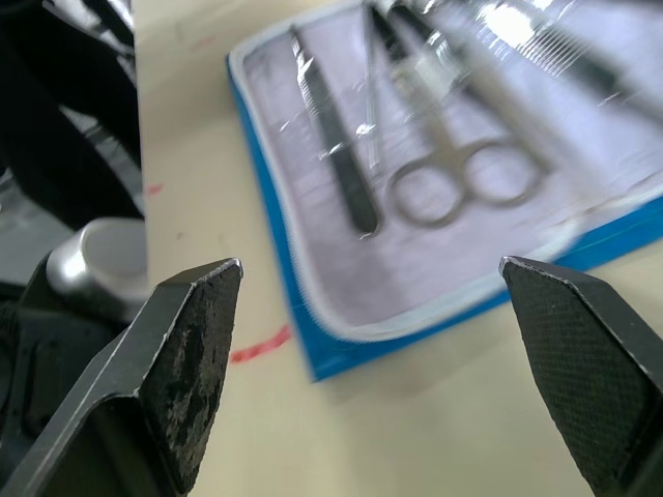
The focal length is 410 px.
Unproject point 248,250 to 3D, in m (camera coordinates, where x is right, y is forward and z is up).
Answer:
(-0.031, 0.150, -0.002)

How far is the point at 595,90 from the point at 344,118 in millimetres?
90

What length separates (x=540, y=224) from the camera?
0.118 m

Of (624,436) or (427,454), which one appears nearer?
(624,436)

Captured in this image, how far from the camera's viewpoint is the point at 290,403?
0.379 ft

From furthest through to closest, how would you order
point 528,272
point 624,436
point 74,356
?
point 74,356 > point 528,272 > point 624,436

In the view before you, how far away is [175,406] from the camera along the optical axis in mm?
61

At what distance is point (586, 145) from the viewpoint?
0.126 meters

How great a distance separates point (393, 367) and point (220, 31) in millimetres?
243

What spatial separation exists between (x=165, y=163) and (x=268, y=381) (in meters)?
0.128

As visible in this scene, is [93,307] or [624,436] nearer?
[624,436]

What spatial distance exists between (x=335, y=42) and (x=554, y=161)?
0.125 m

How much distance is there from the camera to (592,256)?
11.1 centimetres

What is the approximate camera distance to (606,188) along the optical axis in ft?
0.386

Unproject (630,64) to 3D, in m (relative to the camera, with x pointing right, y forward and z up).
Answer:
(0.101, 0.135, 0.061)

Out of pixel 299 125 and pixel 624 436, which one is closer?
pixel 624 436

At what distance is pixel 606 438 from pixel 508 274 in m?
0.041

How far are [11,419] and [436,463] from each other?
0.841ft

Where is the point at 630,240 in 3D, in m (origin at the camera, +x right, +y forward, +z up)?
(0.082, 0.110, 0.001)

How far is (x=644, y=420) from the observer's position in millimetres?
55

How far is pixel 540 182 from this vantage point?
12.5cm

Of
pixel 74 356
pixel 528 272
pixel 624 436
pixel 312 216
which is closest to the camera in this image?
pixel 624 436

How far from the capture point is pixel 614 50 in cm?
14.1
